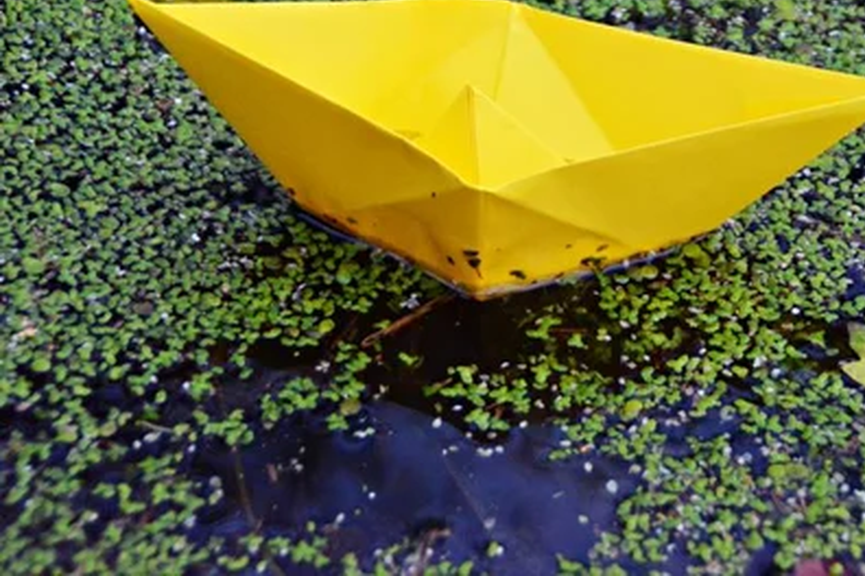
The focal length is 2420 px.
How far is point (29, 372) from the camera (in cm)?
53.2
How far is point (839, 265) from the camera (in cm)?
57.0
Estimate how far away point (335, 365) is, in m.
0.540
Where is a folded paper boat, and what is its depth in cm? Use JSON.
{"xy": [503, 127], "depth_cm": 54.2}
